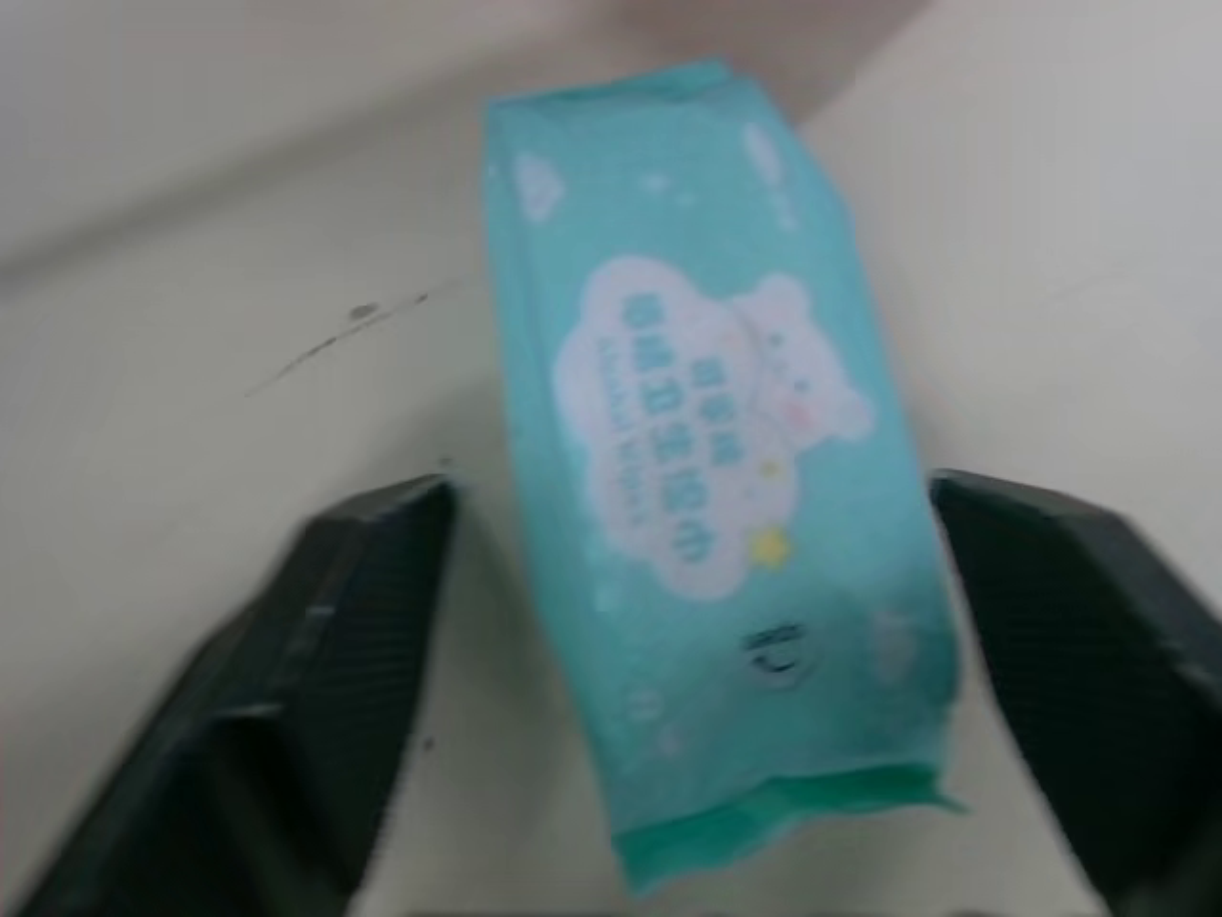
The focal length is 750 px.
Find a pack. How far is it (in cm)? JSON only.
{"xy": [709, 461], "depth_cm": 8.6}
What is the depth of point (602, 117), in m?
0.103
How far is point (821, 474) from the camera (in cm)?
8.8
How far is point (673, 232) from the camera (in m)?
0.096
